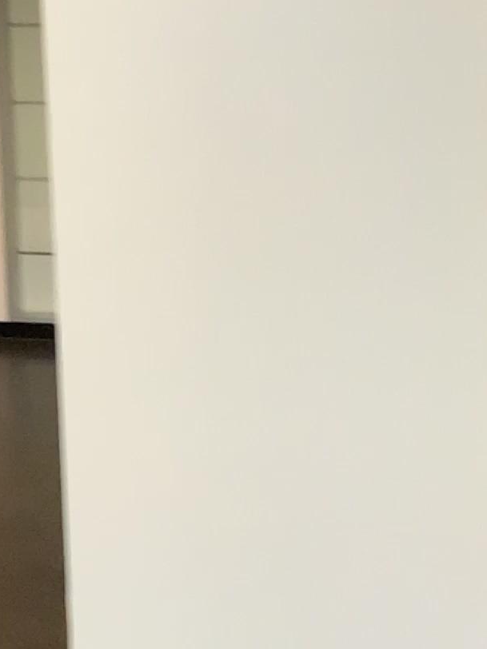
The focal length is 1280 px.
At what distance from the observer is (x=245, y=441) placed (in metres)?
1.34

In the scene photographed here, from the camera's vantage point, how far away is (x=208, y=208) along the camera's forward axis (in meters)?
1.28

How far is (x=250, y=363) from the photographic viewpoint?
131 centimetres

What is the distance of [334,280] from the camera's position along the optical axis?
1267mm

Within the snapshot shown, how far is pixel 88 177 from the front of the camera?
4.30ft

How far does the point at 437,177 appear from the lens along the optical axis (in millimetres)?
1211

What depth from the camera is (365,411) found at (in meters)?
1.30

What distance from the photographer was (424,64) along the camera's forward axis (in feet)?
3.88
